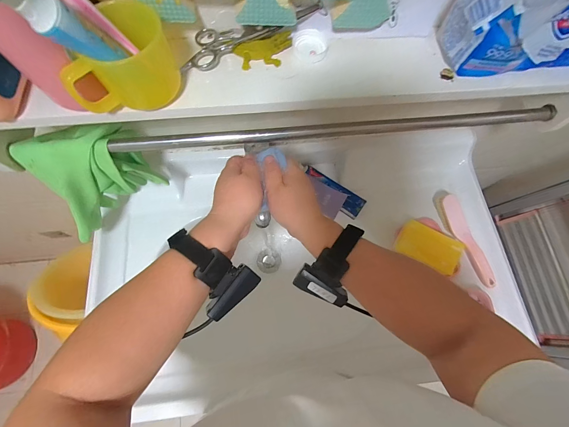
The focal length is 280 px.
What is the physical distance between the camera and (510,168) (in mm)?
851

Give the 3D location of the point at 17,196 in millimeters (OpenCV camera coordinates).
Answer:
(-1255, -77, 1302)

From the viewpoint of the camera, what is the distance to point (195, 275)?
275 mm

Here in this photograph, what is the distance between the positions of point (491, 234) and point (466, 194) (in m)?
0.097

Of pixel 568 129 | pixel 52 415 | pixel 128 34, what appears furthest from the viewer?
pixel 568 129

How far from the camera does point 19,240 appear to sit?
1.339m

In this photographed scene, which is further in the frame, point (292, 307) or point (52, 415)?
point (292, 307)

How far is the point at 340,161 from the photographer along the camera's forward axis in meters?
0.597

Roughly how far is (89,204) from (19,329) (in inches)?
44.31

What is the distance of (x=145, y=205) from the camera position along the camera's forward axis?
59.2 cm

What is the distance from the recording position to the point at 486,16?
0.832 ft

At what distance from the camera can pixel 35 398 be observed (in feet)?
0.619

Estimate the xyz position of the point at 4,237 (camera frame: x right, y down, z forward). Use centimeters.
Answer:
(-130.0, 11.0, 128.6)

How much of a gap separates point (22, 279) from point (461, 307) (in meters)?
1.758

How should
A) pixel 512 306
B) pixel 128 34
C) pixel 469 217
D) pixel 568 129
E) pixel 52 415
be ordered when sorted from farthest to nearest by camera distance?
pixel 568 129 → pixel 469 217 → pixel 512 306 → pixel 128 34 → pixel 52 415

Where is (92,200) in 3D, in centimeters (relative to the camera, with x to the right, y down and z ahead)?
(-30.2, -2.0, 43.6)

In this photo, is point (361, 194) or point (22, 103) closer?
point (22, 103)

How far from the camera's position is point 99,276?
518 mm

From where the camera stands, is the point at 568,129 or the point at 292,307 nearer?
the point at 292,307

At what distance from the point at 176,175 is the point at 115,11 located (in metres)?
0.358

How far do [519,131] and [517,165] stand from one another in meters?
0.105

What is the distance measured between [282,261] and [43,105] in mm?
538

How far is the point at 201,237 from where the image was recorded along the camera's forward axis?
289 millimetres
